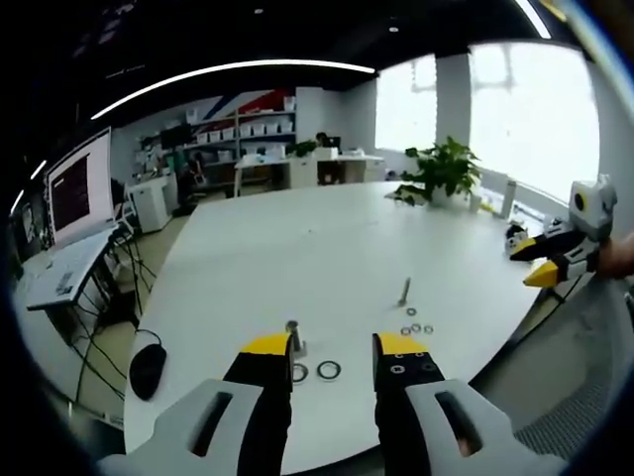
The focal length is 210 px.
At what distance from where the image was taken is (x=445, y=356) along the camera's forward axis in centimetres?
26.2

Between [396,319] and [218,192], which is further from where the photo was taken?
[218,192]

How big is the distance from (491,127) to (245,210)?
2.777 m

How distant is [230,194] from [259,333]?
12.870 feet

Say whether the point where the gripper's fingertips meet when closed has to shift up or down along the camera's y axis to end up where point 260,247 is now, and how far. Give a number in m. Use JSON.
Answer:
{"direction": "up", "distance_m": 0.036}

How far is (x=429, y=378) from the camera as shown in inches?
2.51

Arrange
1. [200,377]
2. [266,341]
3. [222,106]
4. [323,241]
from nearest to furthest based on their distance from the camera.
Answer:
[266,341] < [200,377] < [323,241] < [222,106]

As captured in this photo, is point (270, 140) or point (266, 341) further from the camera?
point (270, 140)

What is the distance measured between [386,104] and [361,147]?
4.112ft

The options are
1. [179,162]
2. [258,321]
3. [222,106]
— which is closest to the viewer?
[258,321]

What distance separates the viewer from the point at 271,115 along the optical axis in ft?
14.195

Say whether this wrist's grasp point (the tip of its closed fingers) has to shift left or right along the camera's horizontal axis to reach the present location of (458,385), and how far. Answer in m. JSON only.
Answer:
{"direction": "right", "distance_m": 0.050}

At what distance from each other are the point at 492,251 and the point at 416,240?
28.7 centimetres

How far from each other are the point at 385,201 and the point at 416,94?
9.991ft

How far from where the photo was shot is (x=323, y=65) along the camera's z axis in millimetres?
3580

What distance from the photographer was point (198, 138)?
151.35 inches

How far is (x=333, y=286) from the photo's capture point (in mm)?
430

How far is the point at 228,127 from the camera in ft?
13.484

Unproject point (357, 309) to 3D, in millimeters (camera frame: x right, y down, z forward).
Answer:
(48, 123, 369)

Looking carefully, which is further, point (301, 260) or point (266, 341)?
point (301, 260)

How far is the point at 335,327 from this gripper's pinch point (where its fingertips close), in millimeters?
227

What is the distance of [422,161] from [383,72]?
3748 millimetres

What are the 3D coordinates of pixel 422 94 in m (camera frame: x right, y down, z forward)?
(1.488, -2.389, 2.537)

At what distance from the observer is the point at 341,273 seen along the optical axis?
47.0 cm

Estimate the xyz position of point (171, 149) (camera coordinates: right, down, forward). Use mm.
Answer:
(-2968, -1738, 2792)

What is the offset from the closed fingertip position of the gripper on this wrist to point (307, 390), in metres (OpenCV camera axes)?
(-0.028, 0.147, 0.105)

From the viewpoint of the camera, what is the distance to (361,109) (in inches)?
160.61
